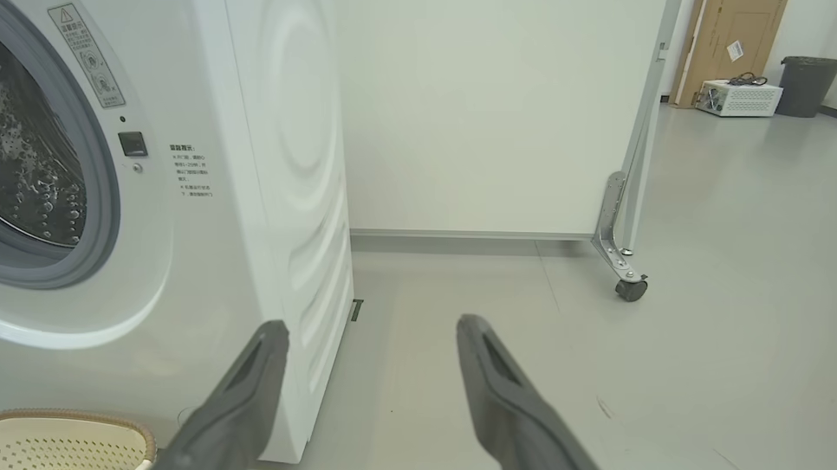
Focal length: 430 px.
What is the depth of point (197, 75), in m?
0.326
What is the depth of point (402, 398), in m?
0.734
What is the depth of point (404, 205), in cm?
106.0
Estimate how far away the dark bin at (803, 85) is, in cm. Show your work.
Actual size ≈ 25.4 cm
Edges: (780, 83), (828, 89)
Size in the image = √((828 - 780)² + (89 - 83)²) = 48 px
Depth = focal length × actual size / size in the image = 430 × 25.4 / 48 = 227.5 cm
